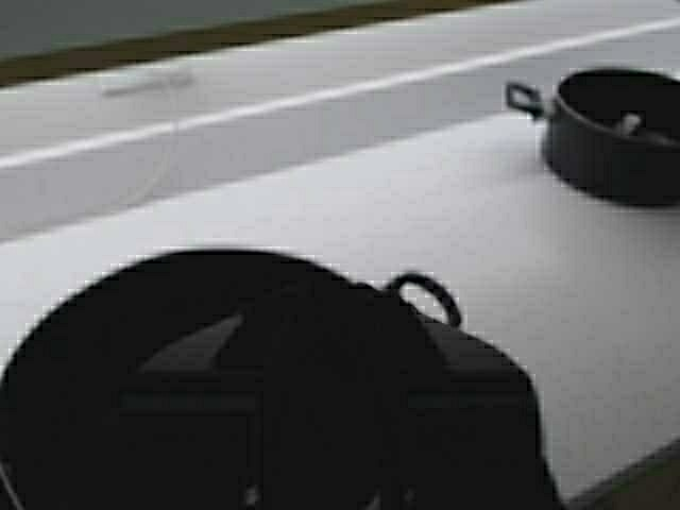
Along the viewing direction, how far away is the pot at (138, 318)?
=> 23.0 in.
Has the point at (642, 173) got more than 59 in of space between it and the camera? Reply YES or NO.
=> NO.
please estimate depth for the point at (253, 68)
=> 32.9 in.
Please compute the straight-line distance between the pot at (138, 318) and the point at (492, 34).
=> 26.1 in.
